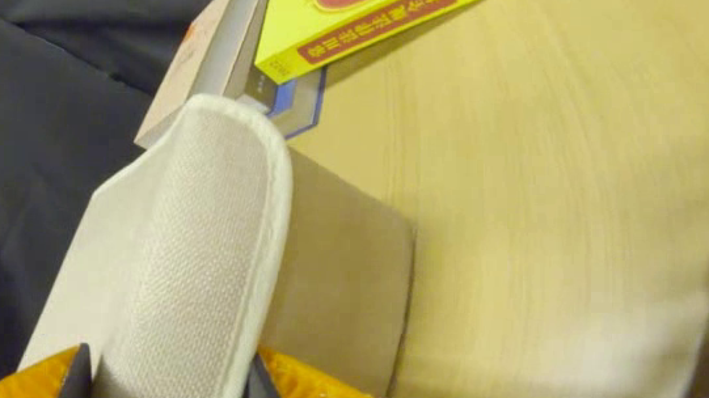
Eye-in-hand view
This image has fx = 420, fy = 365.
| the cream fabric slipper seen at (172,300) distance from viewpoint | 119 mm |
| point (150,115) depth value | 507 mm |
| deeper of point (258,355) and point (519,156) | point (519,156) |
